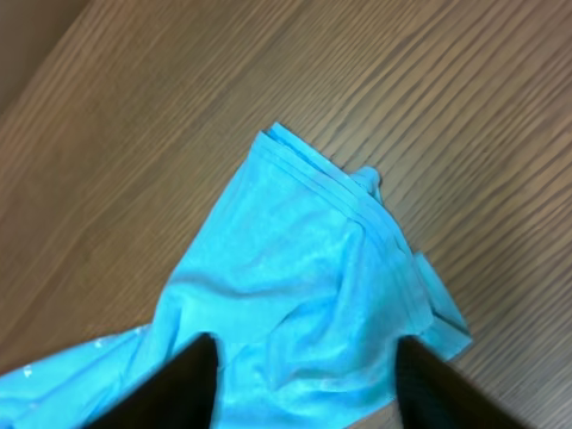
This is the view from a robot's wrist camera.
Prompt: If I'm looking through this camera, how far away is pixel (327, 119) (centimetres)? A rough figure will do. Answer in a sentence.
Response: Relative to the camera, pixel (327, 119) sits at a depth of 31 cm.

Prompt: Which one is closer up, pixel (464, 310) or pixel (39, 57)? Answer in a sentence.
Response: In this photo, of pixel (464, 310) and pixel (39, 57), the one closer to the camera is pixel (464, 310).

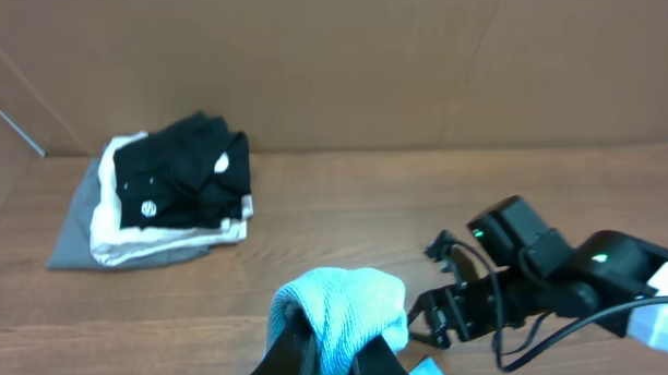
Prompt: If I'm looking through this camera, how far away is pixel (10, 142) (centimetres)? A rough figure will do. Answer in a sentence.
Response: Relative to the camera, pixel (10, 142) sits at a depth of 72 cm.

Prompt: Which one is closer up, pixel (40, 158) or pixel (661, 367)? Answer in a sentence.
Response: In this photo, of pixel (40, 158) and pixel (661, 367), the one closer to the camera is pixel (661, 367).

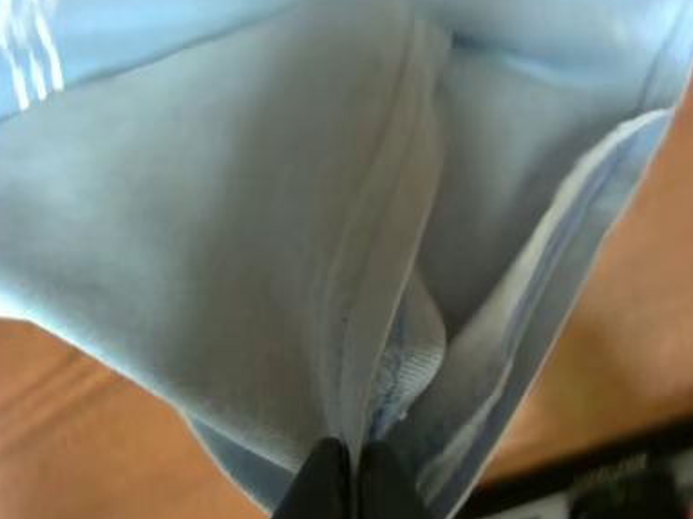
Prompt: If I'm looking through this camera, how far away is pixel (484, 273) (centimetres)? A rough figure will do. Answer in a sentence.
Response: Relative to the camera, pixel (484, 273) sits at a depth of 28 cm.

